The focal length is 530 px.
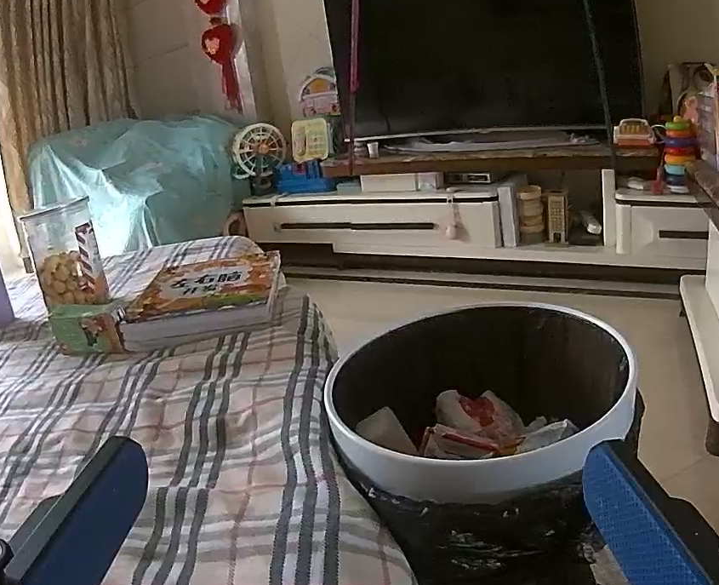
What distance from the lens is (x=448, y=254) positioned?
180.0 cm

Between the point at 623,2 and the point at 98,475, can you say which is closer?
the point at 98,475

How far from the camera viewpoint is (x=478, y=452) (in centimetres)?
28.8

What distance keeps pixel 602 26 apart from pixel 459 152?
66.3 centimetres

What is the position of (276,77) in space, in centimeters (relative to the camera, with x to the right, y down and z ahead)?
(-38.0, -98.9, 225.3)

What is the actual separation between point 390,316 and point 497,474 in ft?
4.67

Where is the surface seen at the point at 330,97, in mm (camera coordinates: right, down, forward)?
(-123, -827, 2123)

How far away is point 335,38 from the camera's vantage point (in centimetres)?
184.7

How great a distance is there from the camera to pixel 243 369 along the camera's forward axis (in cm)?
39.8

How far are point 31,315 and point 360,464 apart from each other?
22.87 inches

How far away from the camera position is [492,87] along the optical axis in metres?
1.66

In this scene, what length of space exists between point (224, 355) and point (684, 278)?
1.30 metres

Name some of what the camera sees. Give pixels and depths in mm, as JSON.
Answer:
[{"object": "white-rimmed trash bin", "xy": [343, 429], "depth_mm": 271}]

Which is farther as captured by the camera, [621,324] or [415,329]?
[621,324]

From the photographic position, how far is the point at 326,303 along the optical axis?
5.957 ft

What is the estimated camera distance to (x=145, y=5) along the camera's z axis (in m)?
2.41

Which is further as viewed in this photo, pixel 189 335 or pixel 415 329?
pixel 189 335

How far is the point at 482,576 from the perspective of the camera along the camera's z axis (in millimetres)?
234
